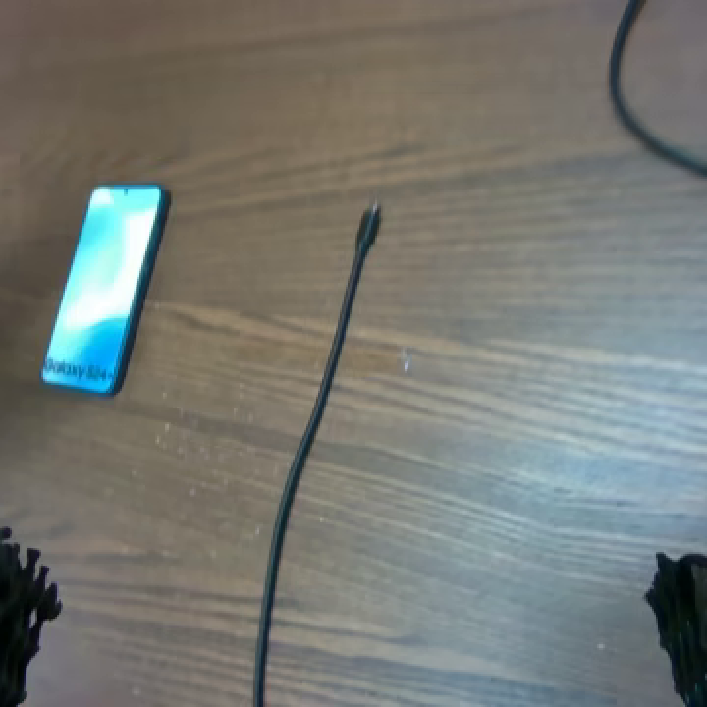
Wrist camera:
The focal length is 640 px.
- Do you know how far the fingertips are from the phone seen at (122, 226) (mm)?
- 438 mm
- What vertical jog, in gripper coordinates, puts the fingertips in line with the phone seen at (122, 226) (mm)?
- down 42 mm
